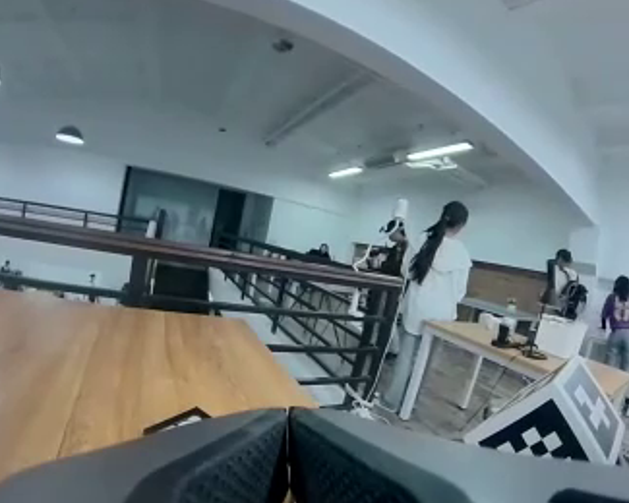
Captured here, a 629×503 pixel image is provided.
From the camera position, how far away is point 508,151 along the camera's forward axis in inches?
85.46

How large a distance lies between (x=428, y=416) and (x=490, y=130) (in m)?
2.229

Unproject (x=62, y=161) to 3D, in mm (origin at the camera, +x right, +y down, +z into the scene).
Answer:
(-4981, -1896, 4581)

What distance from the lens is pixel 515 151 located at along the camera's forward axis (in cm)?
213.7

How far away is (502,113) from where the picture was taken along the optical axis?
6.332ft

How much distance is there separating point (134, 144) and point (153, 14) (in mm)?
2959

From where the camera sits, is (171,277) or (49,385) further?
(171,277)

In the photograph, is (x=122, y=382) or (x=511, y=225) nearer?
(x=122, y=382)

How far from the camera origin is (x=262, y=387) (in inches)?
24.40

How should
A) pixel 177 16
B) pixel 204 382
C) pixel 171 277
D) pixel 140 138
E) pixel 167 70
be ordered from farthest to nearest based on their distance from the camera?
pixel 171 277, pixel 140 138, pixel 167 70, pixel 177 16, pixel 204 382

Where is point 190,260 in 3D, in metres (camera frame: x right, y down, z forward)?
(-0.494, 0.032, 1.108)

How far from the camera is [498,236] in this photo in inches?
175.11

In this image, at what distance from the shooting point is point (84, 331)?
0.631 metres

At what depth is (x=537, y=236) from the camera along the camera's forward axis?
395.3cm

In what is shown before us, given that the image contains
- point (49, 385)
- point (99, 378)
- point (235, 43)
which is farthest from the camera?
point (235, 43)

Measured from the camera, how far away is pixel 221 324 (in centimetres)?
97.8

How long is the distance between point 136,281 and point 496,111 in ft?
8.155

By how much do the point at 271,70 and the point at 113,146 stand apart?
3515 millimetres

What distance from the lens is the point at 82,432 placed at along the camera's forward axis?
31.9 centimetres

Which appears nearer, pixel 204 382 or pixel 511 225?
pixel 204 382

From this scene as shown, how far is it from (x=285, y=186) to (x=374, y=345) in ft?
16.376

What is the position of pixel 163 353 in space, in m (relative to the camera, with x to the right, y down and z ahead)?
(-0.378, 0.256, 0.656)

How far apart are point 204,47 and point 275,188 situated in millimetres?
3220
